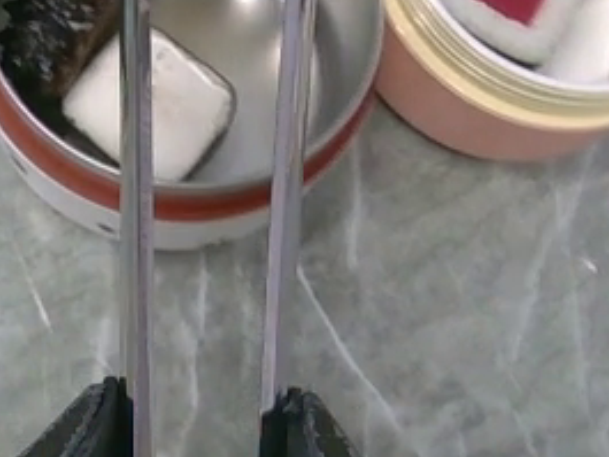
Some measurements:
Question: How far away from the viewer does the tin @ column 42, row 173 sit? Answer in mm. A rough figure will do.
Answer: 238 millimeters.

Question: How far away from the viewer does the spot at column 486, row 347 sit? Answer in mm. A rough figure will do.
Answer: 297 millimeters.

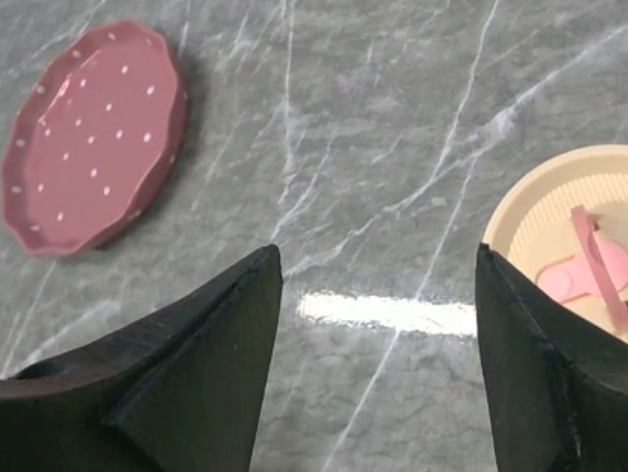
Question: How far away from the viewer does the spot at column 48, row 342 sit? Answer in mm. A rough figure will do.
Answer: 478 millimeters.

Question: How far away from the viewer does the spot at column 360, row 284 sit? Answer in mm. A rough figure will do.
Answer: 339 millimeters.

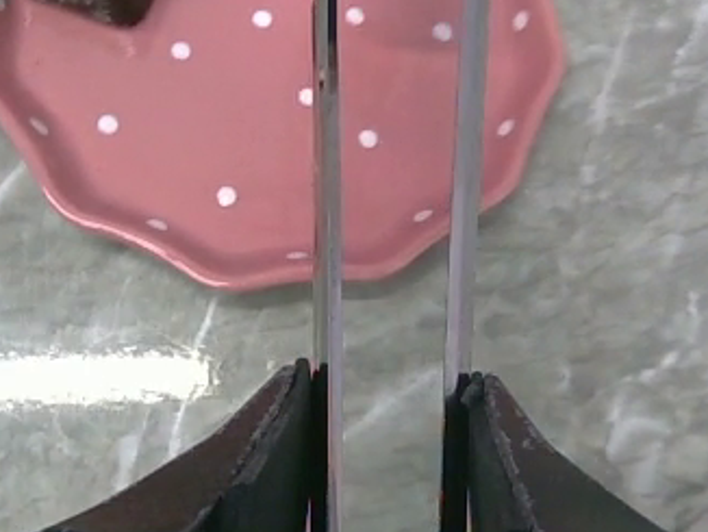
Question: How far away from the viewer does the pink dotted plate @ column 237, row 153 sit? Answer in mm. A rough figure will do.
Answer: 287 millimeters.

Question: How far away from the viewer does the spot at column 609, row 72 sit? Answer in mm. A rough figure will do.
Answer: 323 millimeters.

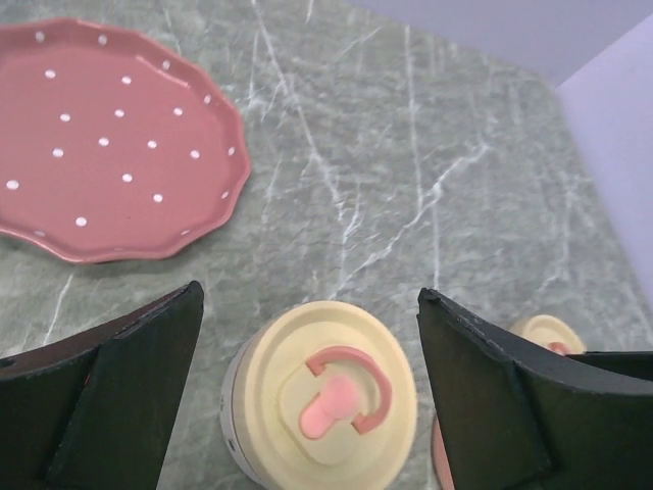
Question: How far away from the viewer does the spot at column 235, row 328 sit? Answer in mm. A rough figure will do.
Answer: 287 millimeters.

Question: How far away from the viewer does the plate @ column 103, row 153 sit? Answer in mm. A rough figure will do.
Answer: 281 millimeters.

